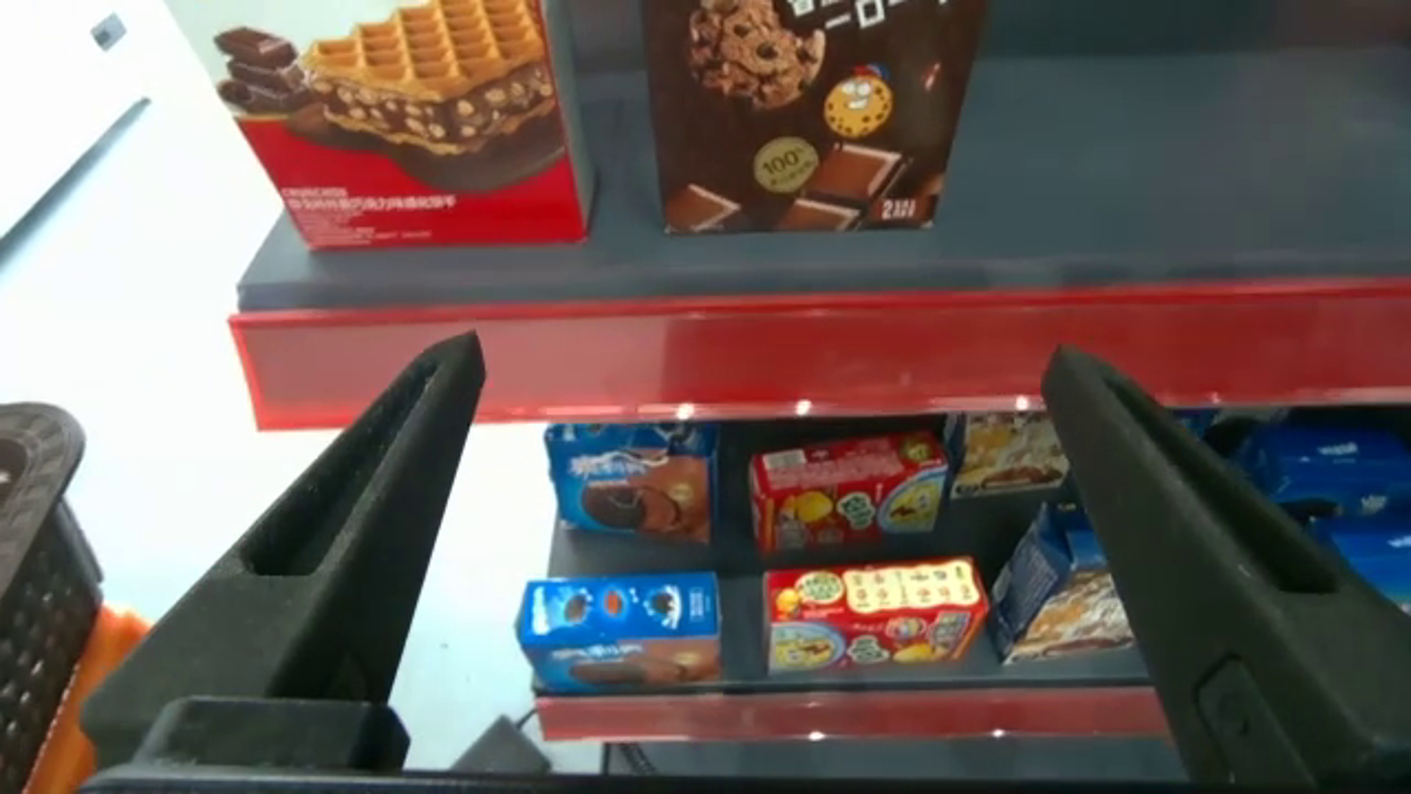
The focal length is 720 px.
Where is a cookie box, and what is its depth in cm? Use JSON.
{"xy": [620, 631], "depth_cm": 47.7}
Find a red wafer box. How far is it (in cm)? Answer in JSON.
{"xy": [860, 616], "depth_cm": 48.2}
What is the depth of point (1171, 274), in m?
0.23
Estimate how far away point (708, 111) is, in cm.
21.0
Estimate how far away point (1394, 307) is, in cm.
22.5
